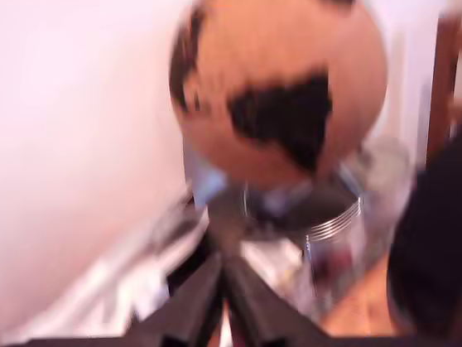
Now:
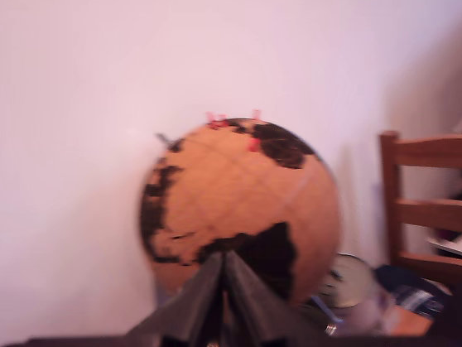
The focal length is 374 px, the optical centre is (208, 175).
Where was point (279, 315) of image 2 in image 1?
on the gripper
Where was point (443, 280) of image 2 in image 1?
out of view
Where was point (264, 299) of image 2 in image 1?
on the gripper
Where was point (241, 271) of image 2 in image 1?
on the gripper
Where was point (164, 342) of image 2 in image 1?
on the gripper
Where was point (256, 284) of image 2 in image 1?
on the gripper
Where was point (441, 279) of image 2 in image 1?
out of view
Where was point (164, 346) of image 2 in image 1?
on the gripper
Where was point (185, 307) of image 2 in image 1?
on the gripper
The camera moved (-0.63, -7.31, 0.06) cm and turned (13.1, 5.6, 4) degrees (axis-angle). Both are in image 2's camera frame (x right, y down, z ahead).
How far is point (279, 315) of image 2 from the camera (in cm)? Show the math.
Same point in image 1: it moves with the camera, so can't triangulate
Depth by eye ≈ 8.7 cm
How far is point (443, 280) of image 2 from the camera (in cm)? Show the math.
Same point in image 1: out of view, so can't triangulate
Depth by eye ≈ 72.5 cm
